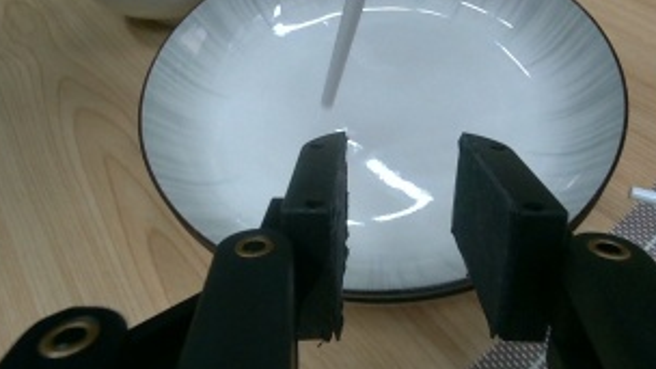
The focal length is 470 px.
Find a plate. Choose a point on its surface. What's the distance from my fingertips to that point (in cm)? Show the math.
Where the fingertips would meet: at (392, 179), depth: about 11.2 cm
Plate: at (223, 111), depth: about 20.2 cm
Forward = object depth - fingertip depth = 20.2 - 11.2 = 9.0 cm
Right of the fingertips: about -6.6 cm
Down from the fingertips: about -2.4 cm
Straight-line distance = sqrt(forward^2 + right^2 + down^2) = sqrt(9.0^2 + (-6.6)^2 + (-2.4)^2) = 11.4 cm
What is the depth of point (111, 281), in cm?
17.5
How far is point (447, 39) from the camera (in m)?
0.223
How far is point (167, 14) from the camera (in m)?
0.235
